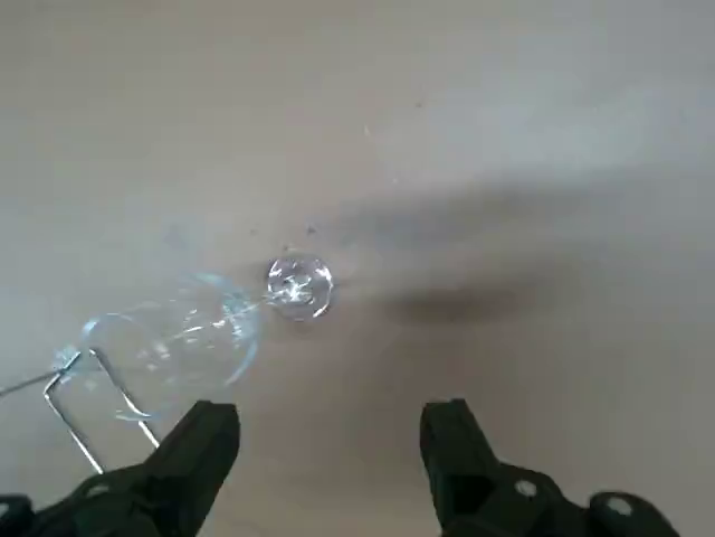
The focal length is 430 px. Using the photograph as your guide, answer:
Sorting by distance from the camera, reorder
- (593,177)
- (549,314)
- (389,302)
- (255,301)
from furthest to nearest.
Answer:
1. (255,301)
2. (389,302)
3. (549,314)
4. (593,177)

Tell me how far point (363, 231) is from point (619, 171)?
0.653ft

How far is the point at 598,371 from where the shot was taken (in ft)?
1.105

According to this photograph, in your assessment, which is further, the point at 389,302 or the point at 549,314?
the point at 389,302

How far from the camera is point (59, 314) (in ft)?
1.741

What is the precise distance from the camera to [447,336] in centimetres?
37.2

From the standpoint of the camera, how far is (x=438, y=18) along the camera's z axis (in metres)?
0.324

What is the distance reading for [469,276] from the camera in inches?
13.99

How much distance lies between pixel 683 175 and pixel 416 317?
8.62 inches

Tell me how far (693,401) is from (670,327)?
2.33 inches

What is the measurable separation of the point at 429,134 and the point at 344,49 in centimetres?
10.0

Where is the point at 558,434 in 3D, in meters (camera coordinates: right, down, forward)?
(0.164, 0.135, 0.358)

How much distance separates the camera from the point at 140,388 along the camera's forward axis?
50.8 cm

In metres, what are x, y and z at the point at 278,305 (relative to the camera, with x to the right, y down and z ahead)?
(-0.080, 0.032, 0.423)

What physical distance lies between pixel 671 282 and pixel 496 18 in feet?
0.750

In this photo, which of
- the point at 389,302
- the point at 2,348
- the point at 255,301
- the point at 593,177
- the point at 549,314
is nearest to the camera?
the point at 593,177

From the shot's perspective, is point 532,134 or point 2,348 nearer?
point 532,134

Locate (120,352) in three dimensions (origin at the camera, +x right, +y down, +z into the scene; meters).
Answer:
(-0.285, 0.094, 0.507)

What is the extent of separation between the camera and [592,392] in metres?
0.341

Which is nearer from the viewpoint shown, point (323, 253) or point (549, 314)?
point (549, 314)

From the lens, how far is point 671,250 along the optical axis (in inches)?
11.95

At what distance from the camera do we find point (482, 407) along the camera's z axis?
0.375m

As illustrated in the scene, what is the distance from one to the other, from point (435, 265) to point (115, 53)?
0.378 m
